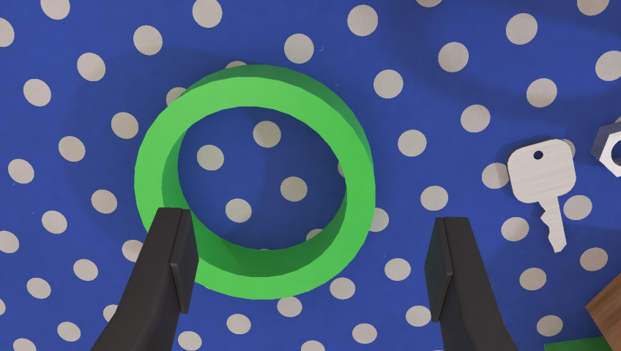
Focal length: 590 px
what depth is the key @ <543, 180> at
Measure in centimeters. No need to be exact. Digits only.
25
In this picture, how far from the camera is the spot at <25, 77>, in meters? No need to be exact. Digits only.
0.25
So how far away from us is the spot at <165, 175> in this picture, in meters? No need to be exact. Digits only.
0.24
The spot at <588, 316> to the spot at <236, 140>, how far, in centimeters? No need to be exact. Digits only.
18
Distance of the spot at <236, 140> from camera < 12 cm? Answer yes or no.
No.
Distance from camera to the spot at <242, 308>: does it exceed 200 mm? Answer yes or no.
Yes.
